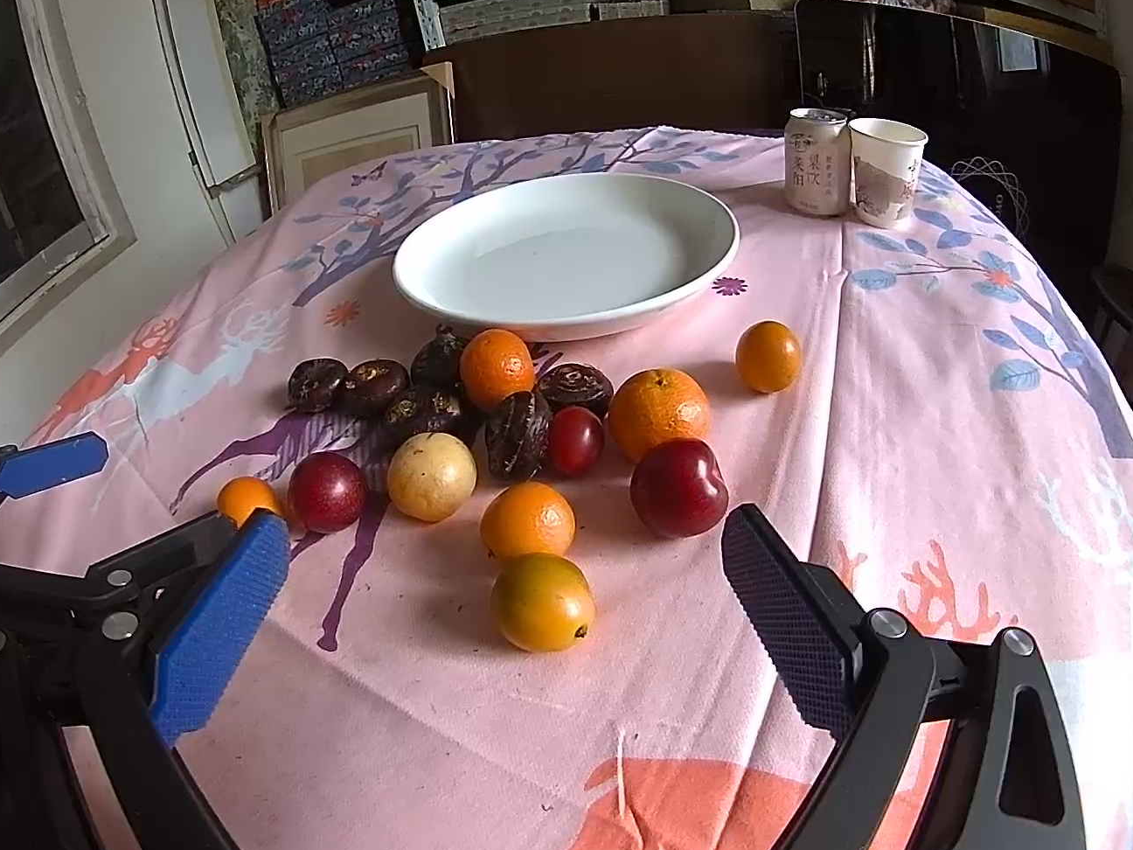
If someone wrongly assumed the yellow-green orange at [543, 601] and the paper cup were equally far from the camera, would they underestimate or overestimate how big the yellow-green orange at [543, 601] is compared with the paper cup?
overestimate
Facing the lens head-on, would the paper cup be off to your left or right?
left
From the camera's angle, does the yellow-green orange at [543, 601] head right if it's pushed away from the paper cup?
no
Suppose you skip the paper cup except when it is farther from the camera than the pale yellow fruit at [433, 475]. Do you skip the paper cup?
no
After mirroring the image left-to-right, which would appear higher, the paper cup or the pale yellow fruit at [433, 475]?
the paper cup
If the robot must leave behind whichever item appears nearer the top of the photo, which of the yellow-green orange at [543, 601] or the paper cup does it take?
the yellow-green orange
